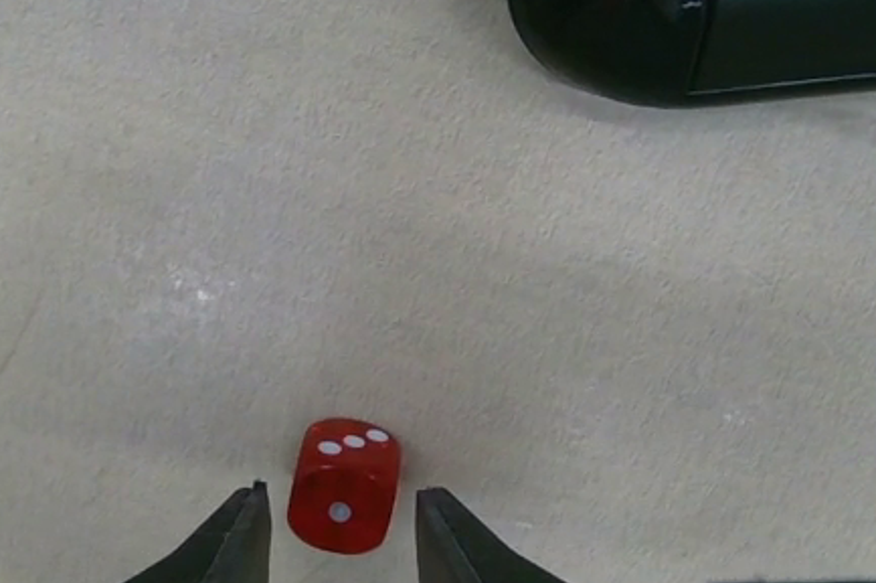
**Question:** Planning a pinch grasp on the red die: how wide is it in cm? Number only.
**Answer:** 1.7

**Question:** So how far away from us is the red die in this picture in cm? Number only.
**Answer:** 15.0

